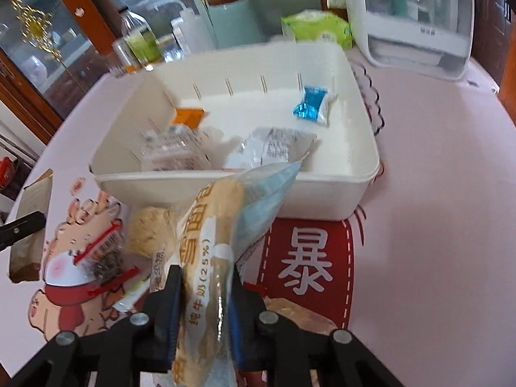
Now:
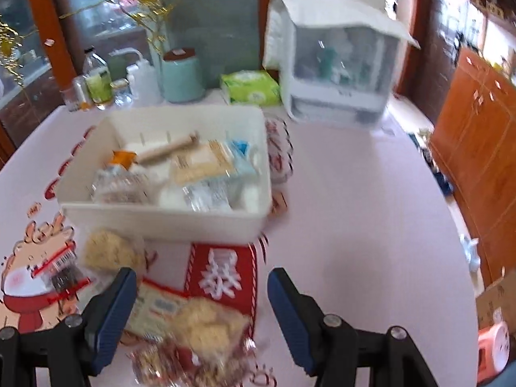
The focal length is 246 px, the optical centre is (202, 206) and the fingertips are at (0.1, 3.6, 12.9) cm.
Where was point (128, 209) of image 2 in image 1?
[185, 178]
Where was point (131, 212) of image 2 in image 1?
[189, 181]
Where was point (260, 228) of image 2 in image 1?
[358, 196]
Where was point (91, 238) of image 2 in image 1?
[138, 216]
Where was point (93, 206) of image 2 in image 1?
[141, 176]
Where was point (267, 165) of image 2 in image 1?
[363, 109]
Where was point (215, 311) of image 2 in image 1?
[300, 310]
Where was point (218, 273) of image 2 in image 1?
[303, 260]
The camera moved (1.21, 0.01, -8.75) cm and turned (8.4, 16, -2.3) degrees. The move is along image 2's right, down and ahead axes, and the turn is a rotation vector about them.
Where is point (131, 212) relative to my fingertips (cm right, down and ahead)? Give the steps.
In image 1: (189, 181)
Lens distortion: too large to triangulate
Estimated depth ≈ 30.1 cm
Right of the camera ≈ -8.9 cm
Down from the camera ≈ 0.7 cm
From the fingertips = (right, down, depth) − fingertips = (-8.9, 0.7, 30.1) − (0.1, 3.6, 12.9) = (-9.0, -2.9, 17.2) cm
Would the fingertips close on that exact spot? no
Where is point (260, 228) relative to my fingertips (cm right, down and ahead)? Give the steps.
In image 1: (358, 196)
Lens distortion: too large to triangulate
Estimated depth ≈ 30.5 cm
Right of the camera ≈ 7.4 cm
Down from the camera ≈ 2.7 cm
From the fingertips = (right, down, depth) − fingertips = (7.4, 2.7, 30.5) − (0.1, 3.6, 12.9) = (7.3, -0.9, 17.6) cm
Would the fingertips close on that exact spot? no
